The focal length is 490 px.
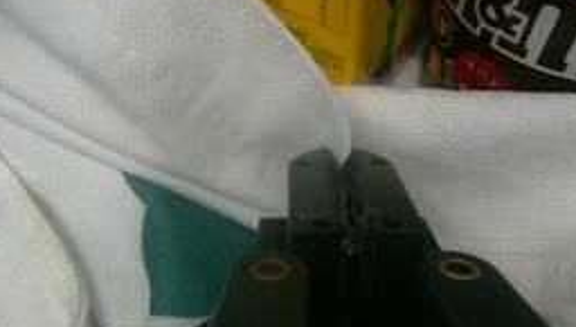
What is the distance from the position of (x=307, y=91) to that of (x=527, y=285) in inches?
2.15

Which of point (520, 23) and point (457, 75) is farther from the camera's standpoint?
point (457, 75)

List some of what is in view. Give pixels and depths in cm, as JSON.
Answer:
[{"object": "white cloth bag", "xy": [91, 46], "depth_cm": 11.7}]

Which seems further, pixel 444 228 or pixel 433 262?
pixel 444 228

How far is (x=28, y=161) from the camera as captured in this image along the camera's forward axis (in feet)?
0.377

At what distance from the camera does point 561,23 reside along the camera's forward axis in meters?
0.091

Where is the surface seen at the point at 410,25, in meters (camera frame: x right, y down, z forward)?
(0.034, -0.038, 0.135)

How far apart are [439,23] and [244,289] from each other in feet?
0.285

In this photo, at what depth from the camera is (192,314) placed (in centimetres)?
9.1

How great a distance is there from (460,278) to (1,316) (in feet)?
0.337

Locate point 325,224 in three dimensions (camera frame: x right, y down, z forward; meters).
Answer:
(0.006, 0.009, 0.076)

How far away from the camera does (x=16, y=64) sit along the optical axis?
0.372 feet

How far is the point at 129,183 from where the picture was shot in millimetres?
110

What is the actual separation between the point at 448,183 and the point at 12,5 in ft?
0.371

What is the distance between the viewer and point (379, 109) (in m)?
0.096

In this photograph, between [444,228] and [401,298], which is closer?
[401,298]

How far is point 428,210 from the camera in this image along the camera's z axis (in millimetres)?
96

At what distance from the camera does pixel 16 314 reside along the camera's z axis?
0.098 m
